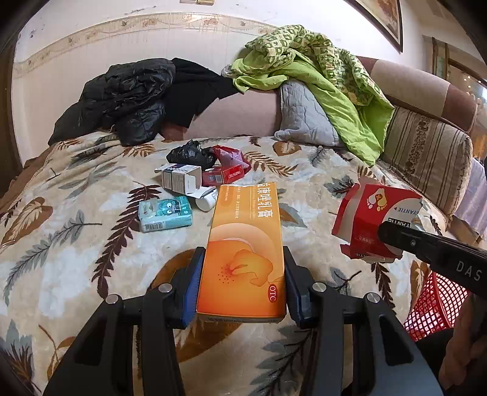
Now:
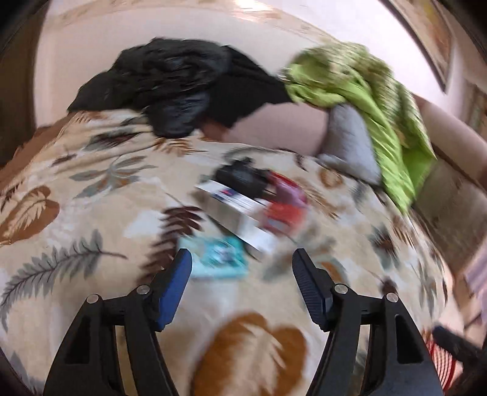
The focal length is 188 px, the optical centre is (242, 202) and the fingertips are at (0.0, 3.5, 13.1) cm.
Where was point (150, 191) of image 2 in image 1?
[119, 180]
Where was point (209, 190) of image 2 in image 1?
[163, 168]
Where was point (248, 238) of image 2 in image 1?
[192, 193]
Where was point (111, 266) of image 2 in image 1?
[90, 231]
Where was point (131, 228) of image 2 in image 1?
[105, 204]
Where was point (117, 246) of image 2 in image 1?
[94, 218]
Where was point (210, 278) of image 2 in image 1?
[161, 225]
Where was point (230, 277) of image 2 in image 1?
[178, 223]
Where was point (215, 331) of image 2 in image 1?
[165, 262]
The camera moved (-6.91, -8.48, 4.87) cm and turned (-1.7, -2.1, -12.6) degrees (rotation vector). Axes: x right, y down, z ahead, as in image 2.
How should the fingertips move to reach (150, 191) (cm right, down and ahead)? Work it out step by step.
Match in image 1: (119, 180)
Lens distortion: too large to triangulate
Estimated depth ~ 26.5 cm
Right of the camera ~ -14.3 cm
Down from the camera ~ -1.8 cm
Offset = (right, down, depth) - fingertips = (-14.3, -1.8, 26.5) - (0.0, 3.5, 13.1) = (-14.3, -5.3, 13.4) cm
Between the fingers? no
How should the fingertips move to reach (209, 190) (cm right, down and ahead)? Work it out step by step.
Match in image 1: (163, 168)
Lens distortion: too large to triangulate
Estimated depth ~ 27.7 cm
Right of the camera = (x - centre x) * depth / focal length = (209 - 242) * 27.7 / 188 = -4.9 cm
Down from the camera = (y - centre y) * depth / focal length = (190 - 202) * 27.7 / 188 = -1.8 cm
Offset = (right, down, depth) - fingertips = (-4.9, -1.8, 27.7) - (0.0, 3.5, 13.1) = (-4.9, -5.3, 14.6) cm
Between the fingers? no
